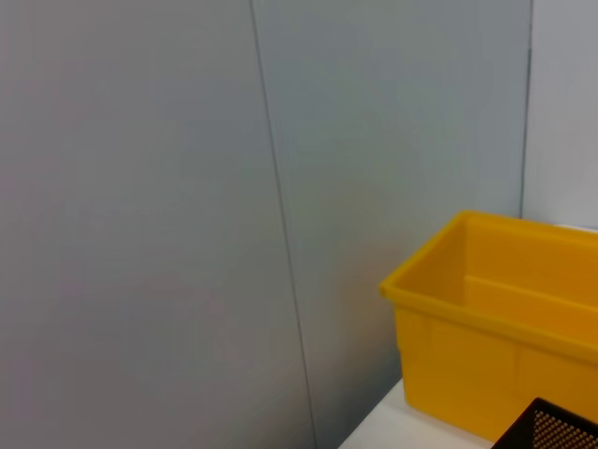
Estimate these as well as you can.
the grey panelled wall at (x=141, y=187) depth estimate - 309 mm
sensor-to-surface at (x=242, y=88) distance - 345 mm
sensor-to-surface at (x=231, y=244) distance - 367 mm
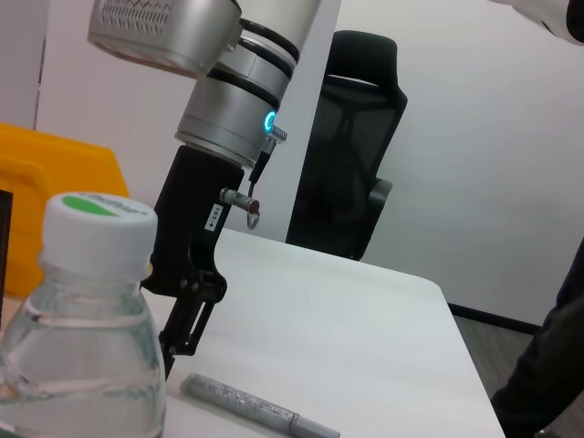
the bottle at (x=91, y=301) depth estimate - 158 mm
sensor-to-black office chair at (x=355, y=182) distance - 2242 mm
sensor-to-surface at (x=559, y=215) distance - 2663 mm
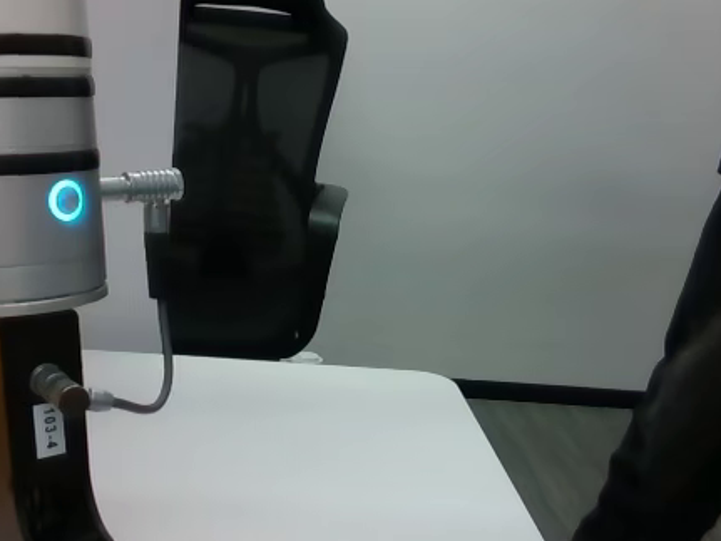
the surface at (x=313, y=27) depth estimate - 2252 mm
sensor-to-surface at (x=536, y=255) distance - 2824 mm
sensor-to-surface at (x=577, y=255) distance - 2847 mm
